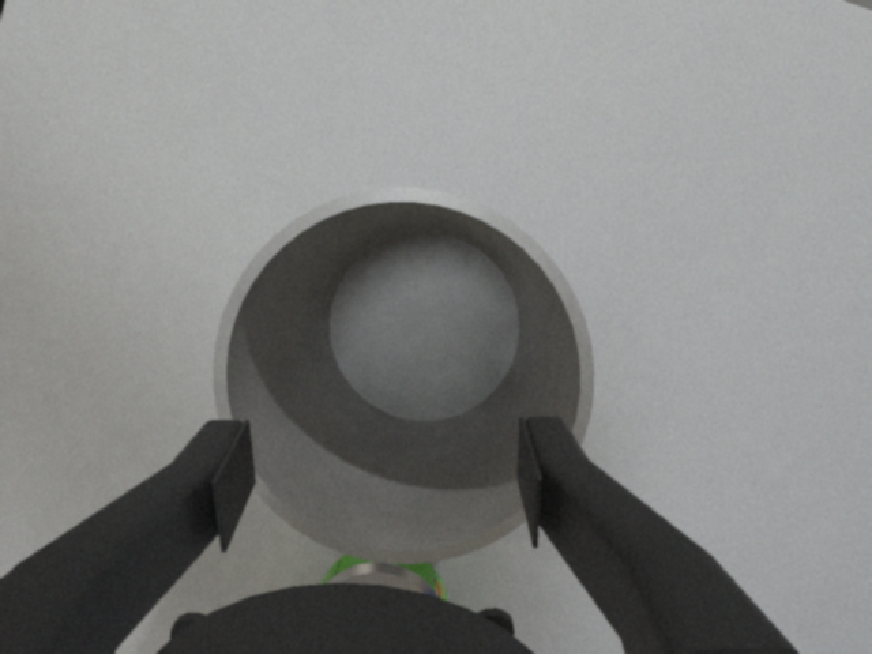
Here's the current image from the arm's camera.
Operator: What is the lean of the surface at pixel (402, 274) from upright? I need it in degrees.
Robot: Roughly 90°.
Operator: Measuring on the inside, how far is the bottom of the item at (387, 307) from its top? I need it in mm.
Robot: Roughly 171mm.
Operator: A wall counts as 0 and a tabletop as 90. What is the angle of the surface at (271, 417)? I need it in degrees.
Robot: Roughly 1°.
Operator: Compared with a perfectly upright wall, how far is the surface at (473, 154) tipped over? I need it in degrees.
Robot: Roughly 90°.
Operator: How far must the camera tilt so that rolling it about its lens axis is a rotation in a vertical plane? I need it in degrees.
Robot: Roughly 83°.
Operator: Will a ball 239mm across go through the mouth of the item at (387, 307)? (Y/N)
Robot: N.
